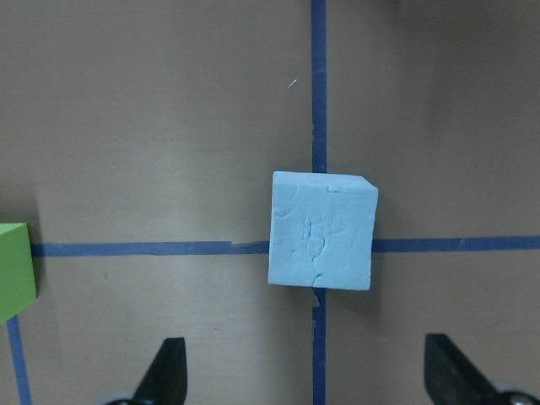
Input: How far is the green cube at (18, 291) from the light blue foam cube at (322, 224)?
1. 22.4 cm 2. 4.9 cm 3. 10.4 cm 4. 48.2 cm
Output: 1. 22.4 cm
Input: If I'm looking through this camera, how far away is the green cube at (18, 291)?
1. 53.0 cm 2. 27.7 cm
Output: 2. 27.7 cm
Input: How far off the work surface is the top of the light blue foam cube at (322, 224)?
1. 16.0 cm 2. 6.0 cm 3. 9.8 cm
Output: 2. 6.0 cm
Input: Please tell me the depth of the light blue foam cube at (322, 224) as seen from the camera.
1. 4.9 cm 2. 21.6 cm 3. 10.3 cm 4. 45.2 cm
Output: 2. 21.6 cm
